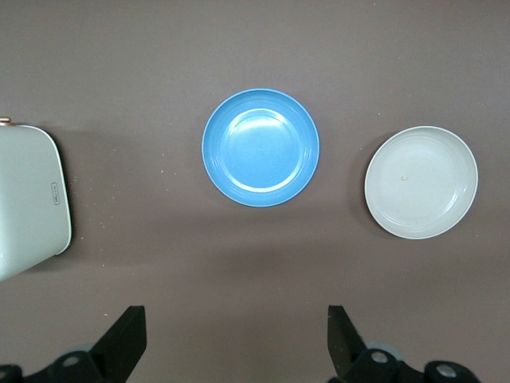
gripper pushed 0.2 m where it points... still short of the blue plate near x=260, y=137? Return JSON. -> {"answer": true}
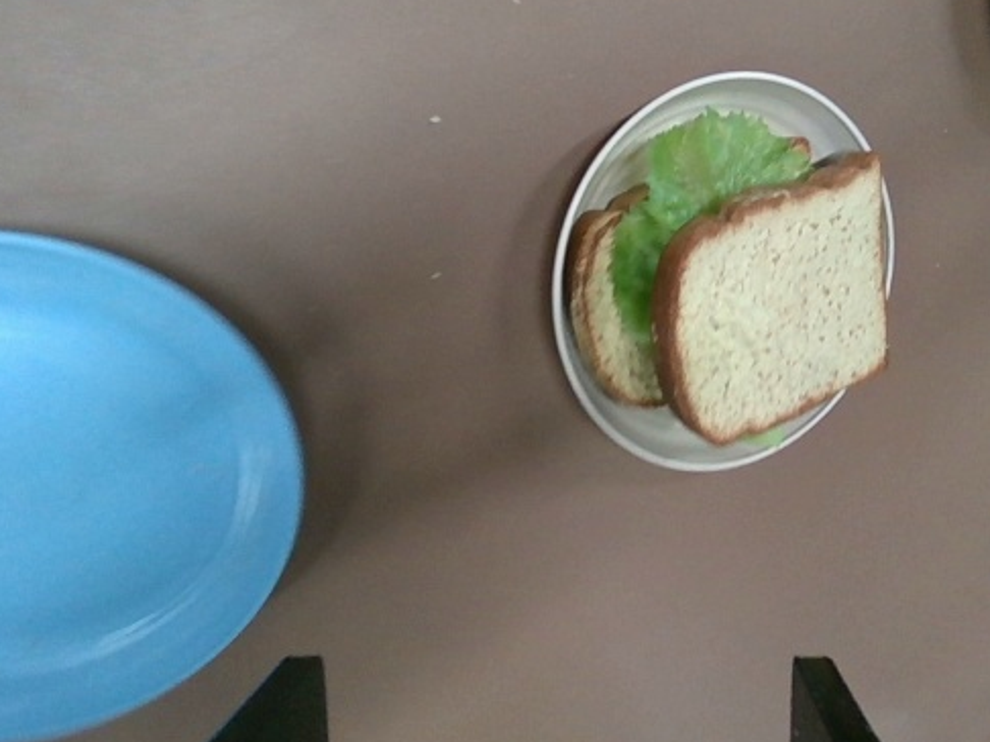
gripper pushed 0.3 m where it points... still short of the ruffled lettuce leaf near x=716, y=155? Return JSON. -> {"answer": false}
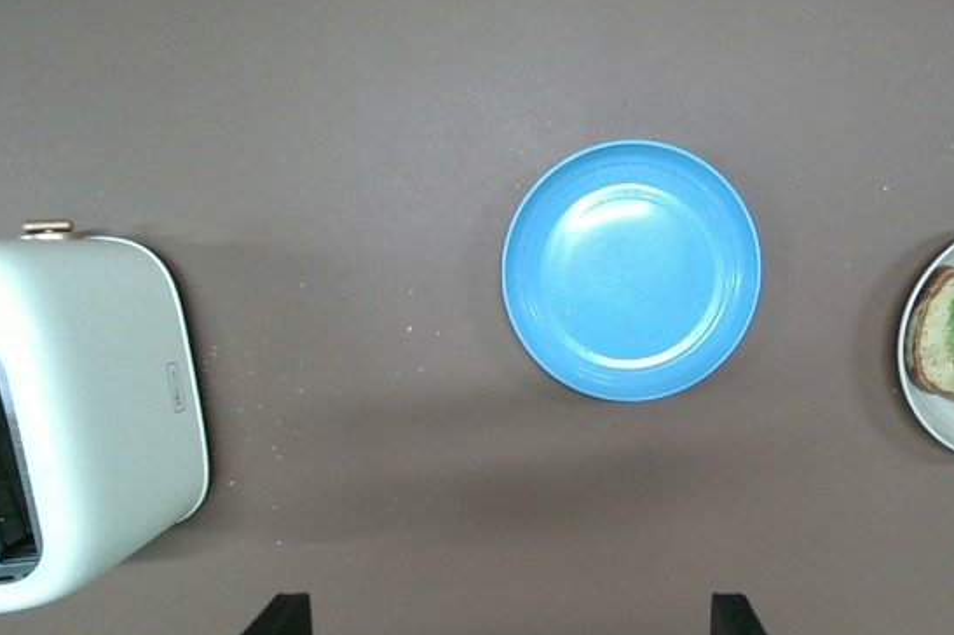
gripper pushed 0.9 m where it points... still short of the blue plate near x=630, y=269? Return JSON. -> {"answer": false}
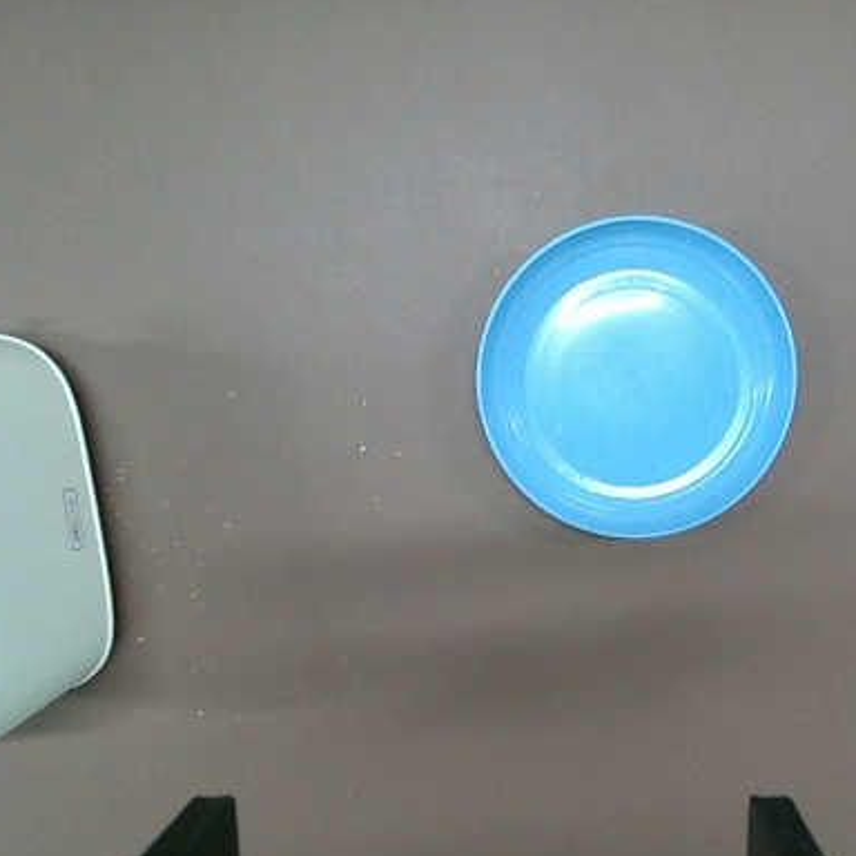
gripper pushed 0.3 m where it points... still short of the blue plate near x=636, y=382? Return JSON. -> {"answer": true}
